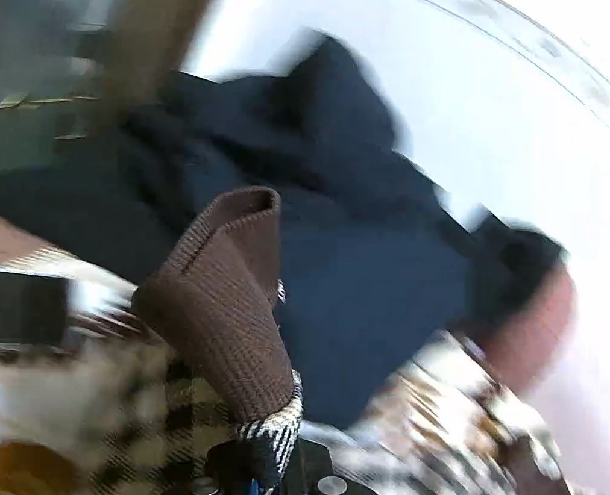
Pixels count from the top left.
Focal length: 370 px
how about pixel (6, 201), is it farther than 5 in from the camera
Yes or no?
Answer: Yes
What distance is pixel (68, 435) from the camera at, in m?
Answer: Roughly 0.166 m
